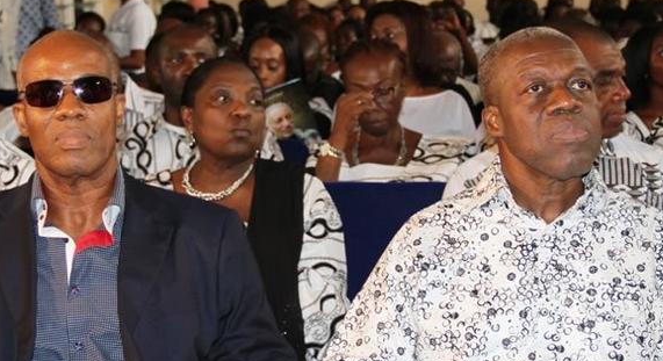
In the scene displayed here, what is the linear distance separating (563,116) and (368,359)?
60 cm

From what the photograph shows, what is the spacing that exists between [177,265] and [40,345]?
0.30 m

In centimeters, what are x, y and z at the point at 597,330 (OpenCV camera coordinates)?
(49, 28, 233)

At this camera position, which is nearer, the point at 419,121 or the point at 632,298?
the point at 632,298

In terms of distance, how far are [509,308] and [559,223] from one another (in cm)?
20

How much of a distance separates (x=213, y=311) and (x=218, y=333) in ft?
0.16

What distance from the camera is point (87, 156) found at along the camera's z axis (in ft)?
8.28

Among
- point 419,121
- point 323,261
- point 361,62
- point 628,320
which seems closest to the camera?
point 628,320

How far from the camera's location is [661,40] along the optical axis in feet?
16.8

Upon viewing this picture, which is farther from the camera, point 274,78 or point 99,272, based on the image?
point 274,78

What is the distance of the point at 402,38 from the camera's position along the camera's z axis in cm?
667

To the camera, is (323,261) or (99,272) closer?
(99,272)

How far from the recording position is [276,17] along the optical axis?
900cm

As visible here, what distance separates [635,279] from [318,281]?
1290 mm

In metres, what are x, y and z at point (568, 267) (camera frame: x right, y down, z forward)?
(0.44, 0.16, 2.37)

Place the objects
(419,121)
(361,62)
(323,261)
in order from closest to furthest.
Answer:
(323,261) → (361,62) → (419,121)

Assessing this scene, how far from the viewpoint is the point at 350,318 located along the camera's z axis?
8.30 ft

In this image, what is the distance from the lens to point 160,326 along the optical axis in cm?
238

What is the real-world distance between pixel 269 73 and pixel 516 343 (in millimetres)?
3969

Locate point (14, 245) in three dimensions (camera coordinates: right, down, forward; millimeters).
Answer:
(-625, 128, 2452)

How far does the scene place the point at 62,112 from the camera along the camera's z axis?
8.28 feet

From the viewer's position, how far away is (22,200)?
8.34ft

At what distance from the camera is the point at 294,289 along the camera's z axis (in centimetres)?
348
